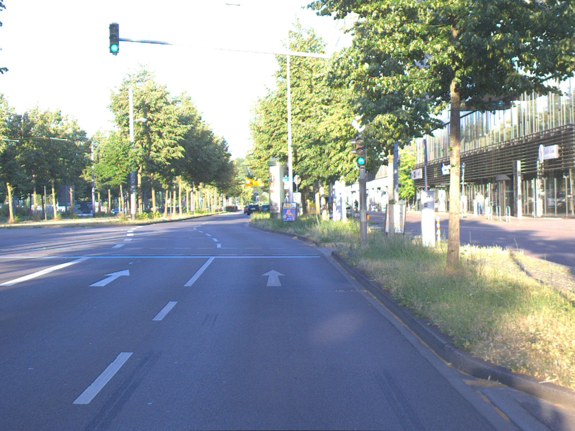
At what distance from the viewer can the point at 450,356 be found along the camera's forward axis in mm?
11648

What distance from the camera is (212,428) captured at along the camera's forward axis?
26.8 feet

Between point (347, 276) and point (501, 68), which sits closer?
point (501, 68)

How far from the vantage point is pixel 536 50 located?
1935 cm

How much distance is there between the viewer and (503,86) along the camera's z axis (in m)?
21.8

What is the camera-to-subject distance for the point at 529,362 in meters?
10.1

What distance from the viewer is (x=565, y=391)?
8875 millimetres

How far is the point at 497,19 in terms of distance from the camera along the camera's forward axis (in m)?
20.6

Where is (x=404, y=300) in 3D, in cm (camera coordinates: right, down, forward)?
(154, 112, 1633)

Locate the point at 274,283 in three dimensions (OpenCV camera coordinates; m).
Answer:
(-0.22, 1.15, 20.95)

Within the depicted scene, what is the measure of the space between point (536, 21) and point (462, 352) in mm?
9667

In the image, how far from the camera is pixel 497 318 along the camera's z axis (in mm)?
13191

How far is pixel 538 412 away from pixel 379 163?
1228 inches

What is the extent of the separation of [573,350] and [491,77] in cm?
983

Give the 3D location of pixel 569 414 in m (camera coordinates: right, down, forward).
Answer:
(1.94, 1.37, 8.50)

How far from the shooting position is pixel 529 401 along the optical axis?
908 cm

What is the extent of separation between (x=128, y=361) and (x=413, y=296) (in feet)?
19.6

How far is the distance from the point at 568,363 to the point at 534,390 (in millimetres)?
639

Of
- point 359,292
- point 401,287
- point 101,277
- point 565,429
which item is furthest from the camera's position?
point 101,277

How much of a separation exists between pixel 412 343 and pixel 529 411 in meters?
4.16

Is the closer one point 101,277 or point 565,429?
point 565,429

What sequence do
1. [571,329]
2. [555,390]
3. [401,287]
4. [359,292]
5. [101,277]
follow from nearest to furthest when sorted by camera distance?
[555,390], [571,329], [401,287], [359,292], [101,277]

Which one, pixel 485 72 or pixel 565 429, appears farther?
pixel 485 72
